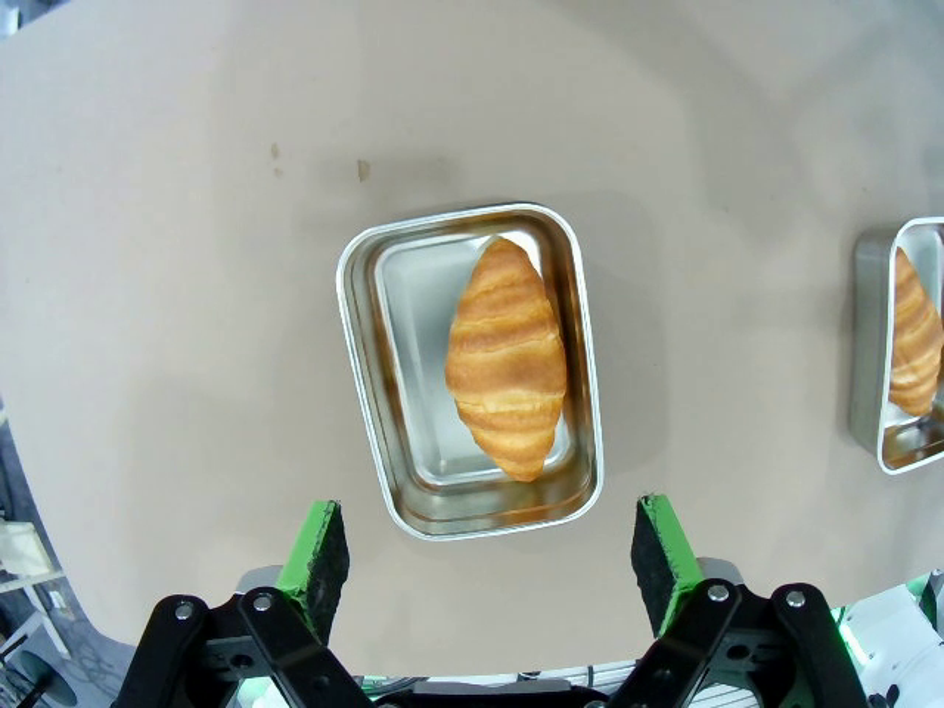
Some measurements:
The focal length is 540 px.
### Do you know how wide the croissant at (506, 369) is?
A. 4.6 centimetres
B. 6.5 centimetres
B.

### How long is the croissant at (506, 369)?
A. 22.2 centimetres
B. 13.8 centimetres
B.

### camera to the croissant at (506, 369) distance pls
A. 46.9 centimetres
B. 76.3 centimetres
C. 28.8 centimetres
C.

